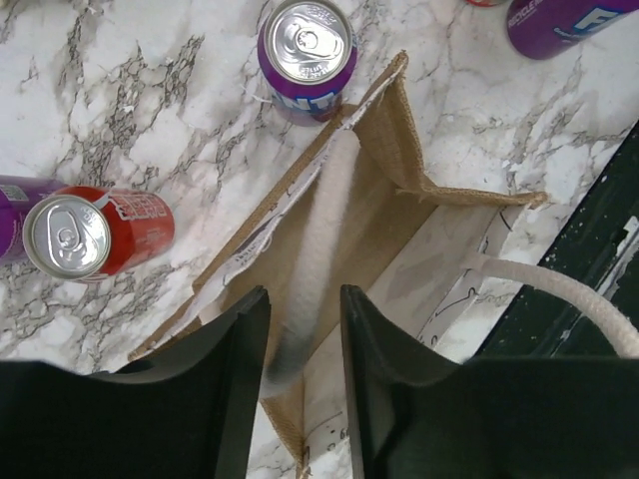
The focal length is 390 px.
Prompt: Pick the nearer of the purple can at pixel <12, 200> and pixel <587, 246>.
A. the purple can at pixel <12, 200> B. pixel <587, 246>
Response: A

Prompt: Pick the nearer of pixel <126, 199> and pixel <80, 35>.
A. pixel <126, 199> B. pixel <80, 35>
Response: A

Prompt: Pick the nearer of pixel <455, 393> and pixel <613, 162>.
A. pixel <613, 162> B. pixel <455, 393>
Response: B

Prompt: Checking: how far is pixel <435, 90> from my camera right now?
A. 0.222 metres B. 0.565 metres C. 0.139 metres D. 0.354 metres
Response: D

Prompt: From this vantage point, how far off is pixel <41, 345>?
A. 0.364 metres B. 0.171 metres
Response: A

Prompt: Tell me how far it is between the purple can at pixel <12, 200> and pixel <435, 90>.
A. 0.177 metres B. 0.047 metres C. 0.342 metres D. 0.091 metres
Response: C

